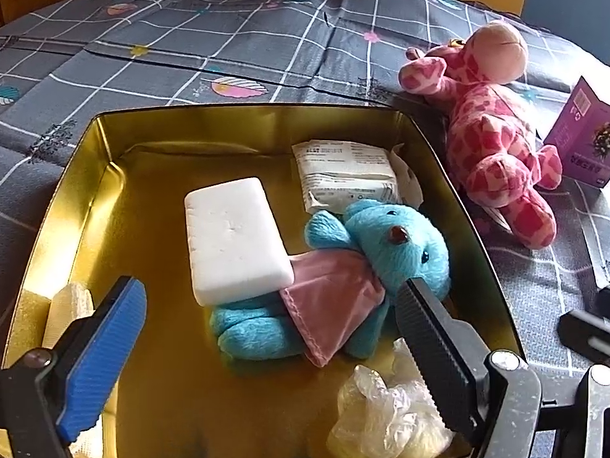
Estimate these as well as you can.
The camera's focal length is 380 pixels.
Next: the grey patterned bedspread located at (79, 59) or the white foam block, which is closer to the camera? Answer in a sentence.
The white foam block is closest.
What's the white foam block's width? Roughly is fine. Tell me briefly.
Probably around 6 cm.
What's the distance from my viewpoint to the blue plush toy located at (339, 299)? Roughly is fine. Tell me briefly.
20 cm from the camera.
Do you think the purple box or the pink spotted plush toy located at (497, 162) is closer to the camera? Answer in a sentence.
The pink spotted plush toy is closer to the camera.
